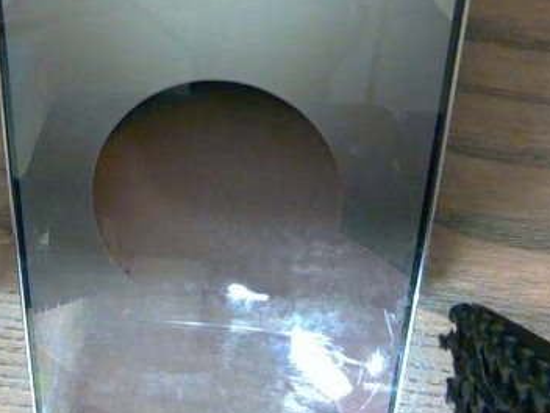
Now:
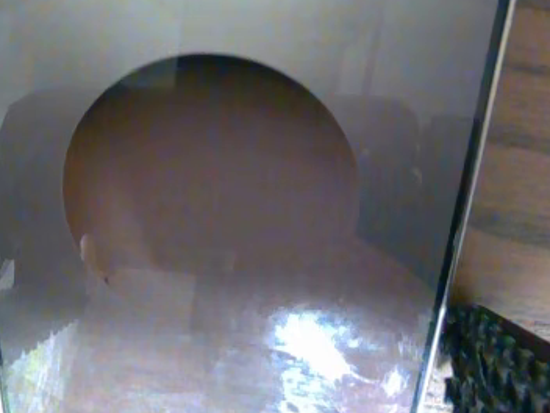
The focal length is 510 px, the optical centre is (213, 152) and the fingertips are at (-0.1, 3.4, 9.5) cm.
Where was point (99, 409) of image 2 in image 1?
[119, 388]
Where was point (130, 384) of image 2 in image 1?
[146, 365]
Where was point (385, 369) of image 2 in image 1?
[368, 351]
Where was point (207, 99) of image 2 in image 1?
[213, 118]
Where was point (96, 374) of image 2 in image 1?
[116, 356]
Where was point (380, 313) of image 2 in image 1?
[363, 300]
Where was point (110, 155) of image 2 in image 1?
[131, 165]
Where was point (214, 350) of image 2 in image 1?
[219, 334]
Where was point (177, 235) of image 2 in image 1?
[187, 233]
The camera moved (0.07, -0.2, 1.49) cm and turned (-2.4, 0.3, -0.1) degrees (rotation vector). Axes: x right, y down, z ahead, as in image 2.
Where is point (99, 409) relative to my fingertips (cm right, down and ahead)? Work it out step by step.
Match in image 1: (119, 388)
Lens distortion: small
With the camera's turn undone = (119, 388) rotated by (2.4, -0.3, 0.1) degrees = (118, 363)
Disparity in y = 363 − 409 = -46 px
Pixels from centre = 363 − 152 = 211 px
Depth = (focal length × move down − pixels from centre × move ahead) / disparity = (510 × (-0.2) − 211 × 1.49) / (-46) = (-102 − 314.39) / (-46) = -416.39 / (-46) = 9.1 cm
Right of the camera = (x − centre x) × depth / focal length = (99 − 213) × 9.1 / 510 = -2.0 cm
Down from the camera = (y − centre y) × depth / focal length = (409 − 152) × 9.1 / 510 = 4.6 cm
Offset = (right, down, depth) − fingertips = (-2.0, 4.6, 9.1) − (-0.1, 3.4, 9.5) = (-1.9, 1.2, -0.4) cm
Would closing now pinch that exact spot? yes
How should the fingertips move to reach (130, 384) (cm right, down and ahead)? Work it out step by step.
Match in image 1: (146, 365)
Lens distortion: small
With the camera's turn undone = (146, 365) rotated by (2.4, -0.3, 0.1) degrees = (144, 340)
Disparity in y = 340 − 384 = -44 px
Pixels from centre = 340 − 152 = 188 px
Depth = (focal length × move down − pixels from centre × move ahead) / disparity = (510 × (-0.2) − 188 × 1.49) / (-44) = (-102 − 280.12) / (-44) = -382.12 / (-44) = 8.7 cm
Right of the camera = (x − centre x) × depth / focal length = (130 − 213) × 8.7 / 510 = -1.4 cm
Down from the camera = (y − centre y) × depth / focal length = (384 − 152) × 8.7 / 510 = 4.0 cm
Offset = (right, down, depth) − fingertips = (-1.4, 4.0, 8.7) − (-0.1, 3.4, 9.5) = (-1.3, 0.6, -0.8) cm
Would closing now pinch that exact spot? yes
